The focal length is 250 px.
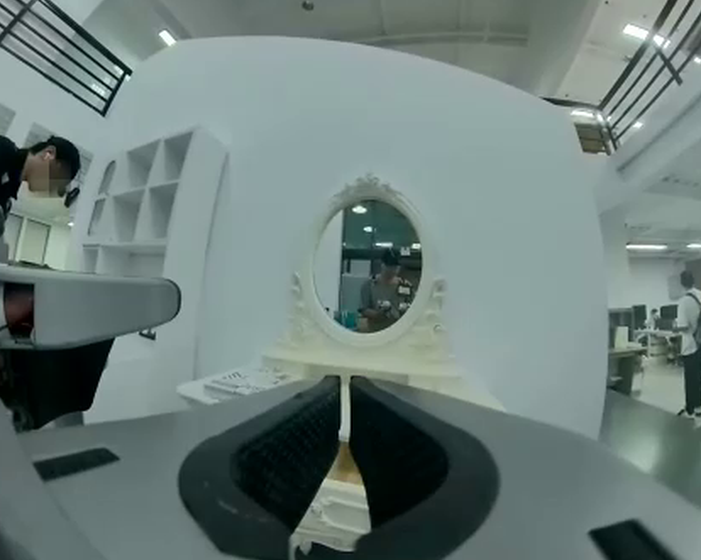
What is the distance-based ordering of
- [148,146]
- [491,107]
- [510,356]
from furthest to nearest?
1. [148,146]
2. [491,107]
3. [510,356]

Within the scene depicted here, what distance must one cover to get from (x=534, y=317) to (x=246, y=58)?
7.703 feet

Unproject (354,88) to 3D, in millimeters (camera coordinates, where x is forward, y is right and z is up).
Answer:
(1139, 28, 1015)

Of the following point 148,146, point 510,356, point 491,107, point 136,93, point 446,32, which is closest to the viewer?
point 510,356

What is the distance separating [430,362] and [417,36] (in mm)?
5335

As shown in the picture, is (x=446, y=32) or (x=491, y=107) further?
(x=446, y=32)

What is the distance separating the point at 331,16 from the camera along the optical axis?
3092 mm

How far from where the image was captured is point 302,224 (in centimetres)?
111.2

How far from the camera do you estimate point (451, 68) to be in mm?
1056

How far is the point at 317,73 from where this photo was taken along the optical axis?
121.0 cm

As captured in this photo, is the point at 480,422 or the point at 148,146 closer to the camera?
the point at 480,422

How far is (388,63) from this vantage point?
1.13 m

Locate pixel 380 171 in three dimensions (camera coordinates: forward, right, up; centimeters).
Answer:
(105.2, 13.3, 47.3)

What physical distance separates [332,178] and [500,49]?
200.74 inches

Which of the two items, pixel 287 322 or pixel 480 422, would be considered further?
pixel 287 322

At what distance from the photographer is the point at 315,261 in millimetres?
1098

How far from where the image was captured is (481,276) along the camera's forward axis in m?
0.92

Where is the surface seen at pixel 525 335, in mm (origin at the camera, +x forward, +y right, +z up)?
(861, 658, -223)

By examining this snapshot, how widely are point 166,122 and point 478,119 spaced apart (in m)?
2.11

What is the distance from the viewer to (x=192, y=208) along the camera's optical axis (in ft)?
3.62

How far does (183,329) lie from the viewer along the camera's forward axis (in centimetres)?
111.0

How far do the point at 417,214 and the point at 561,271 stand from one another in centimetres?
63.2

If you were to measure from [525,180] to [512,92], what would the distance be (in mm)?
532
